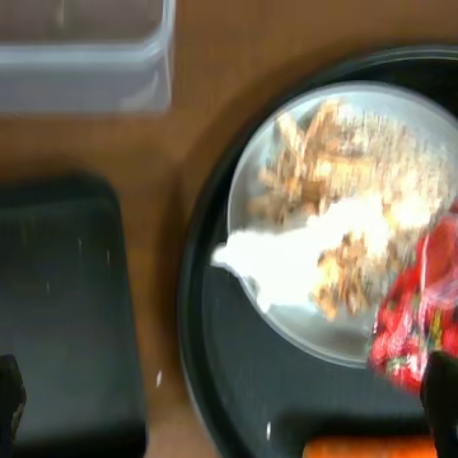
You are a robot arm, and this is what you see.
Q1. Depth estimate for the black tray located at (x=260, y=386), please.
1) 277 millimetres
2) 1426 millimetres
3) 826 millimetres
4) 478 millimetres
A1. 1

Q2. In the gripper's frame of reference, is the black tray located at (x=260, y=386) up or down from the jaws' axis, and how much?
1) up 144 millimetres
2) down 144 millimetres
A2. 2

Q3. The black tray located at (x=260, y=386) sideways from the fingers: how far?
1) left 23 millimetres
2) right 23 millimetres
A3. 2

